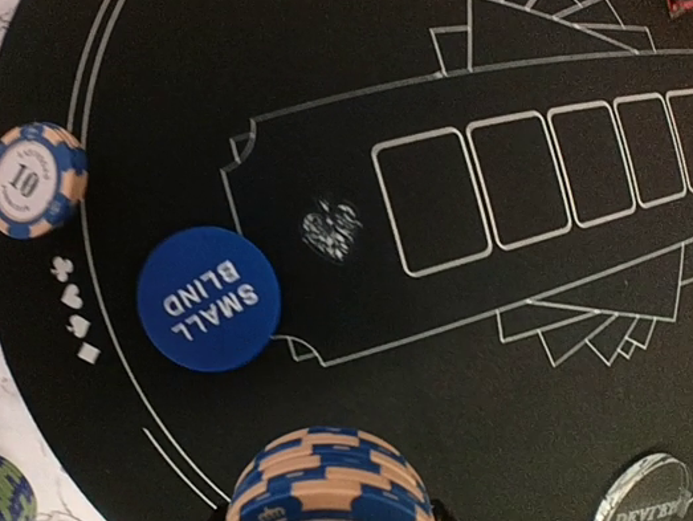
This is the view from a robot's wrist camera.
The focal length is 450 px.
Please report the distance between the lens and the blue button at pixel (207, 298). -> 0.141 m
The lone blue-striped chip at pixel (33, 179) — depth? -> 0.124 m
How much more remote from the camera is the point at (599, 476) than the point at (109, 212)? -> 0.023 m
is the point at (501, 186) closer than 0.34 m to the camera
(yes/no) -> yes
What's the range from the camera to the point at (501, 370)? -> 0.156 m
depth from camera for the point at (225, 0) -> 0.141 m
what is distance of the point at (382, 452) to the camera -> 0.076 m
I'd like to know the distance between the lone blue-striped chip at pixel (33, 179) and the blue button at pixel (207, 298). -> 0.075 m
